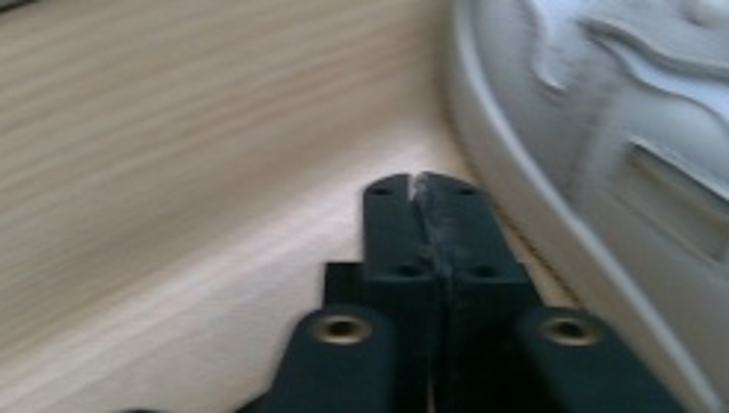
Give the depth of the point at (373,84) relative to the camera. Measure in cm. About 16.5 cm from the camera.
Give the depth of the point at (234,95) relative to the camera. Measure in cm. About 15.8 cm from the camera.
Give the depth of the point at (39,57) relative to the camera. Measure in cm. About 15.7 cm from the camera.
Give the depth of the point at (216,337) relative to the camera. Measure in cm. About 12.8 cm from the camera.
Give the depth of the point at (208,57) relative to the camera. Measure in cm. About 16.3 cm from the camera.
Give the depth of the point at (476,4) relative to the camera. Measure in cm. About 14.6 cm from the camera.
